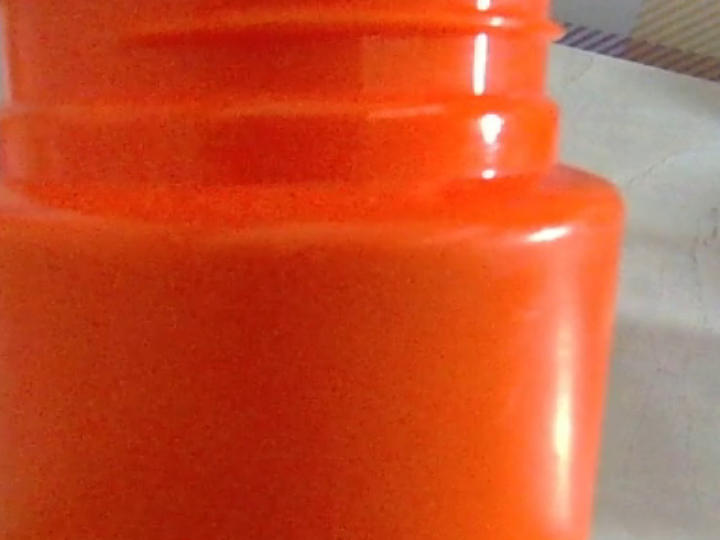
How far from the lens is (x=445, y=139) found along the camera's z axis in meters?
0.05

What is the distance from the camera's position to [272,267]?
44 mm

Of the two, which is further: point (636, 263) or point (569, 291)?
point (636, 263)

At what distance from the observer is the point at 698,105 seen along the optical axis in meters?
0.54

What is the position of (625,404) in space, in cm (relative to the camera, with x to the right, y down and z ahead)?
(11.5, 5.9, 33.4)

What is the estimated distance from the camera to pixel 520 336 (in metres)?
0.05

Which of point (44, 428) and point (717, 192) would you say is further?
point (717, 192)

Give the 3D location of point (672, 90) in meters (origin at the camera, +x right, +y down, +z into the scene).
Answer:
(0.218, -0.125, 0.548)

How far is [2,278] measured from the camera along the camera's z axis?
1.85 inches

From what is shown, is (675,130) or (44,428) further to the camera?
(675,130)

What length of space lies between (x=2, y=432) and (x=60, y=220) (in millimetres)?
16

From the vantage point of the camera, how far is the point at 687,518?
0.973ft

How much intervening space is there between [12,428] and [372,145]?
0.03 meters

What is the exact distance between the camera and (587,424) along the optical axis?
5.9 cm

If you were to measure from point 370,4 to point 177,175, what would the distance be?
0.055ft

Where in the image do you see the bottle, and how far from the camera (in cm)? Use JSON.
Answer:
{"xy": [278, 336], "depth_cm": 4.5}

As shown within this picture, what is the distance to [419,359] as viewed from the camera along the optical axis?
0.05 metres
